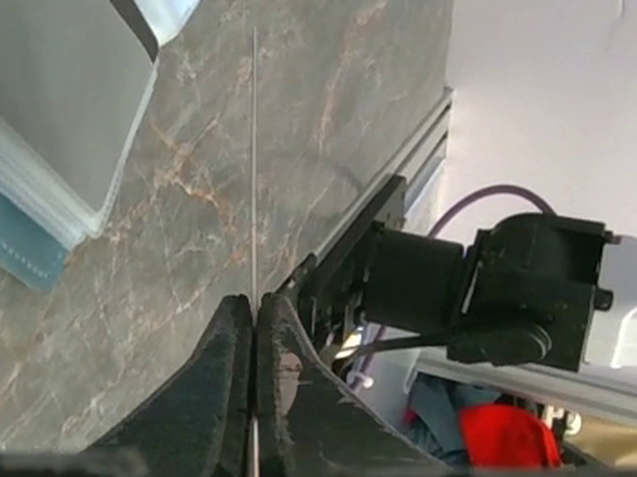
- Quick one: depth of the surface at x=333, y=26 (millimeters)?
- Approx. 391 mm
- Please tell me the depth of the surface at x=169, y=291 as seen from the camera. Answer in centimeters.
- Approx. 28.0 cm
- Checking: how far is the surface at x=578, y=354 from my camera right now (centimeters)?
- Approx. 45.4 cm
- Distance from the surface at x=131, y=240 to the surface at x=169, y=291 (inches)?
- Approx. 1.5 in
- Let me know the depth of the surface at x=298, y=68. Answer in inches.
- Approx. 14.0 in
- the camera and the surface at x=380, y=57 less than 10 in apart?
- No
